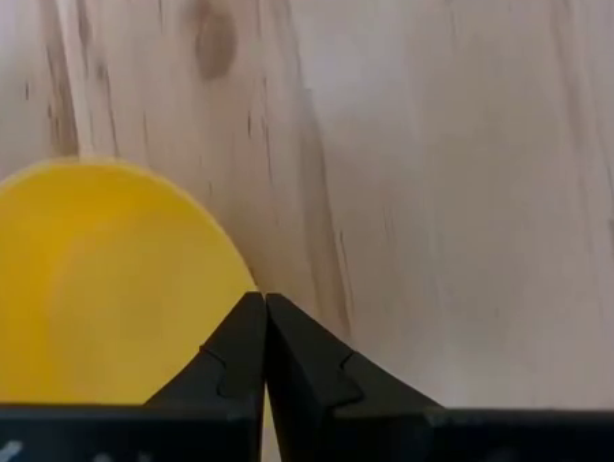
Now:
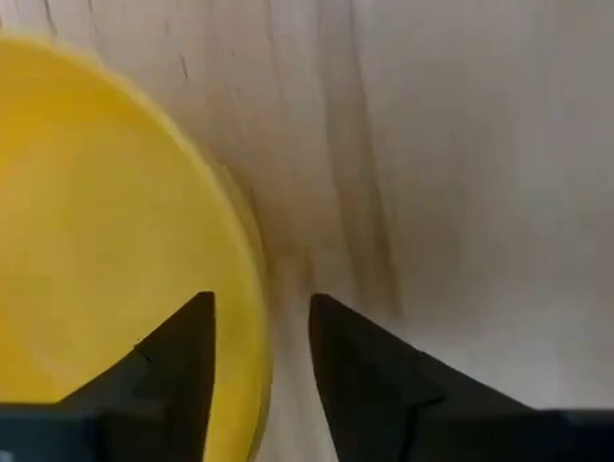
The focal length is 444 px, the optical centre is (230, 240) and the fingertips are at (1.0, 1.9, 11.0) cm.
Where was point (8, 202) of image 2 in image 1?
[71, 277]
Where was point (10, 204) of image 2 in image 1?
[72, 278]
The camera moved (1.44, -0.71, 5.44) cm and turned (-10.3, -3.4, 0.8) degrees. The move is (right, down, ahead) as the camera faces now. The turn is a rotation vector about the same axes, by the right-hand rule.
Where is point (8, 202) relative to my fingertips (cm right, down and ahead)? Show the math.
Match in image 1: (71, 277)
Lens distortion: small
Corrected for the turn = (71, 277) rotated by (10.3, 3.4, -0.8) degrees = (100, 199)
Shift in x = 100 - 8 = 92 px
Pixels from centre = 100 - 230 = -130 px
Depth = (focal length * move right - pixels from centre * move ahead) / shift = (444 * 1.44 - (-130) * 5.44) / 92 = (639.36 - (-707.2)) / 92 = 1346.56 / 92 = 14.6 cm
Right of the camera = (x - centre x) * depth / focal length = (8 - 230) * 14.6 / 444 = -7.3 cm
Down from the camera = (y - centre y) * depth / focal length = (202 - 240) * 14.6 / 444 = -1.2 cm
From the fingertips = (right, down, depth) - fingertips = (-7.3, -1.2, 14.6) - (1.0, 1.9, 11.0) = (-8.3, -3.1, 3.6) cm
Would closing now pinch that exact spot? no
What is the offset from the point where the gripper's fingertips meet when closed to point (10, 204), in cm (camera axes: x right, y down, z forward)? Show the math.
Match in image 1: (72, 278)
Lens distortion: small
Corrected for the turn = (72, 278) rotated by (10.3, 3.4, -0.8) degrees = (101, 200)
Shift in x = 101 - 10 = 91 px
Pixels from centre = 101 - 230 = -129 px
Depth = (focal length * move right - pixels from centre * move ahead) / shift = (444 * 1.44 - (-129) * 5.44) / 91 = (639.36 - (-701.76)) / 91 = 1341.12 / 91 = 14.7 cm
Right of the camera = (x - centre x) * depth / focal length = (10 - 230) * 14.7 / 444 = -7.3 cm
Down from the camera = (y - centre y) * depth / focal length = (204 - 240) * 14.7 / 444 = -1.2 cm
From the fingertips = (right, down, depth) - fingertips = (-7.3, -1.2, 14.7) - (1.0, 1.9, 11.0) = (-8.3, -3.1, 3.7) cm
Would closing now pinch that exact spot? no
